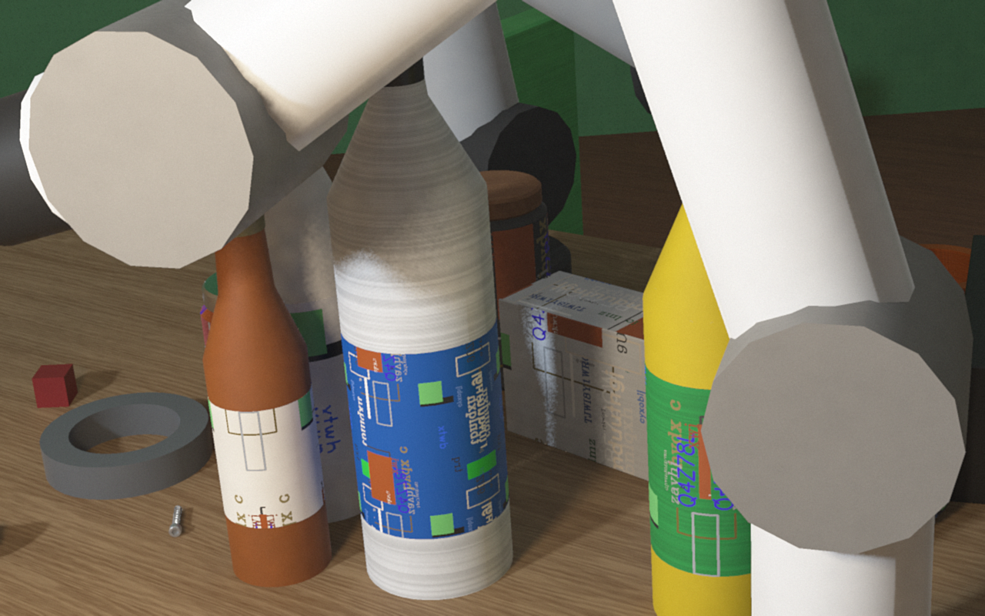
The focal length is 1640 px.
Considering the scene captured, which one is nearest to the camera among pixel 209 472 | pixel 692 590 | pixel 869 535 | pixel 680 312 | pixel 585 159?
pixel 869 535

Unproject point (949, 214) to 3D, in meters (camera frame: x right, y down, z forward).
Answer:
(0.907, -0.185, 3.251)

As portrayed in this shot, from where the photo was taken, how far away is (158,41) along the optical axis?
0.682 m

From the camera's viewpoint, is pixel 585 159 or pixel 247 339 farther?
pixel 585 159

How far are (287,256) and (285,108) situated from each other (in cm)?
26.6

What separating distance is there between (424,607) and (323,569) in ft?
0.255

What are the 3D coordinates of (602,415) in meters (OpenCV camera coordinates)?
(0.071, 0.070, 1.066)

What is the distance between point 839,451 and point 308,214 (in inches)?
15.70

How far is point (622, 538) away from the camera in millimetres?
993

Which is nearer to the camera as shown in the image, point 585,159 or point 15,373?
point 15,373

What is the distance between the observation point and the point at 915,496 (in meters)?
0.679

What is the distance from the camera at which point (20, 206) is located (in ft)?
2.530

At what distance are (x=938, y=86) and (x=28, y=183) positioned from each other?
11.210ft

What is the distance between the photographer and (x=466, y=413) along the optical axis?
90.7 cm

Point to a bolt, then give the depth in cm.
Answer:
[176, 523], 103.5 cm

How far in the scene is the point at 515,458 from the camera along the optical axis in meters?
1.098

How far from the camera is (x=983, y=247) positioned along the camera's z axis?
114.7cm

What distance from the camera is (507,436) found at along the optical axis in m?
1.129
